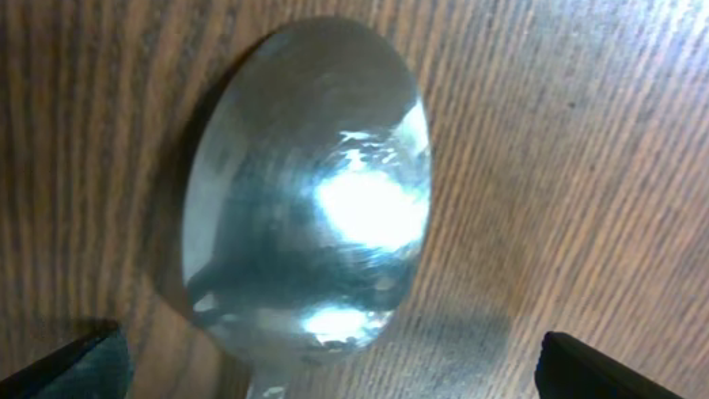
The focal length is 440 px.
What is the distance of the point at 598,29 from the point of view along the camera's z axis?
0.266ft

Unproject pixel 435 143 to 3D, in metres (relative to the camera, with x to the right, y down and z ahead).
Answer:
(0.016, -0.011, 0.087)

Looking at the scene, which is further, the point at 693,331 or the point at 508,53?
the point at 693,331

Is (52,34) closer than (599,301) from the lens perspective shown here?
Yes

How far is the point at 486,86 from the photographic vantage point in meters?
0.083

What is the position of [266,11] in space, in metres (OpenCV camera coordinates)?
(-0.015, -0.032, 0.074)

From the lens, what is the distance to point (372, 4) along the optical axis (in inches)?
2.97

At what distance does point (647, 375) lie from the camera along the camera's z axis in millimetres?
118

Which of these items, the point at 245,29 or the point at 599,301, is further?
the point at 599,301

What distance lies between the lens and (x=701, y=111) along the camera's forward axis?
0.090 meters

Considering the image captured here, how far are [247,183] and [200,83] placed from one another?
2.0 centimetres

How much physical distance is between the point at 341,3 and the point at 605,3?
0.154ft

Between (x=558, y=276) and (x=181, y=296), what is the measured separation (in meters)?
0.084

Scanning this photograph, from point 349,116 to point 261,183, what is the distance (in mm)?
19

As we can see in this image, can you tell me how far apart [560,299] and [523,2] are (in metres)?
0.066

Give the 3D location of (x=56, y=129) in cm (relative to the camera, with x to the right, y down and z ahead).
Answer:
(-5.6, -1.3, 7.8)

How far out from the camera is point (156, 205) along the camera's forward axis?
0.086m

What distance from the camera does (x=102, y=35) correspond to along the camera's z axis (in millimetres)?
73

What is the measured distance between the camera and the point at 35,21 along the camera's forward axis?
0.070 metres

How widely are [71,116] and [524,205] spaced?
0.298ft

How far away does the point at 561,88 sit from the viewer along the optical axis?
0.085 m
